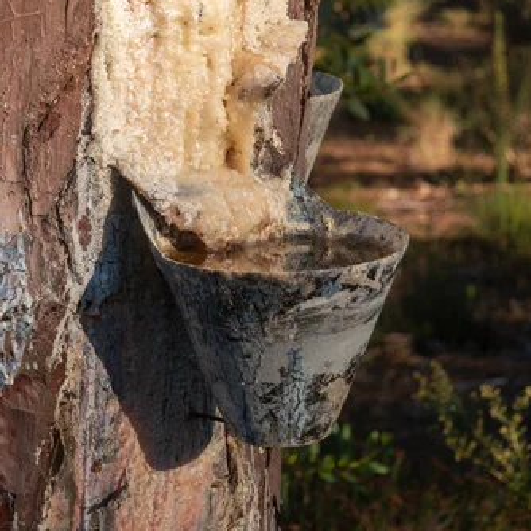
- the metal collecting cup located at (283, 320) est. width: 5.8 in
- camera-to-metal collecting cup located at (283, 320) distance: 36.5 in
